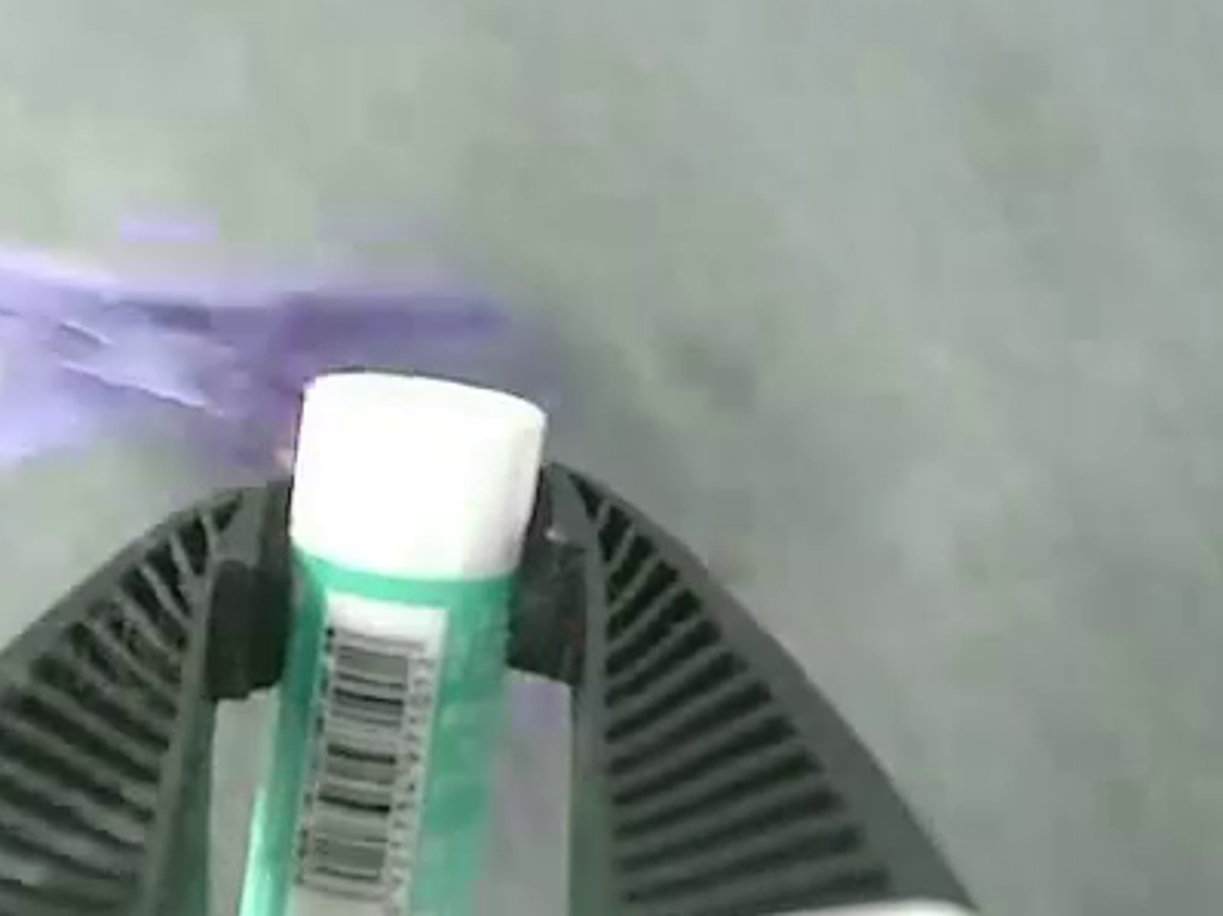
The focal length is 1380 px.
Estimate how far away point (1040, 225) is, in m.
0.355
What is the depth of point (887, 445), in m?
0.334
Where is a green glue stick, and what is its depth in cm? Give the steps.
Position in the image: (412, 467)
Opposite edges: (281, 696), (500, 723)
Apparent span = sqrt((500 - 281)**2 + (723 - 696)**2) = 221 px
True span ~ 1.9 cm
Depth = focal length * true span / apparent span = 1380 * 1.9 / 221 = 11.9 cm
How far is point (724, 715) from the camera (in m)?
0.099
